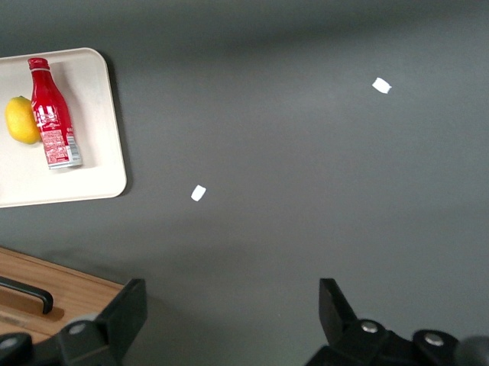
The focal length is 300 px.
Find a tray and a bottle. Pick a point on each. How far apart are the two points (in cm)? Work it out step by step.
Tray: at (79, 70), depth ≈ 52.3 cm
Bottle: at (50, 108), depth ≈ 49.5 cm
Difference in the image plane ≈ 8.3 cm
Depth difference = 52.3 - 49.5 = 2.8 cm
Total distance = √(difference in the image plane² + depth difference²) = √(8.3² + 2.8²) = 8.8 cm
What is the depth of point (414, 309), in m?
0.58
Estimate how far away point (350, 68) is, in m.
0.51
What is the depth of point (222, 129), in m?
0.53
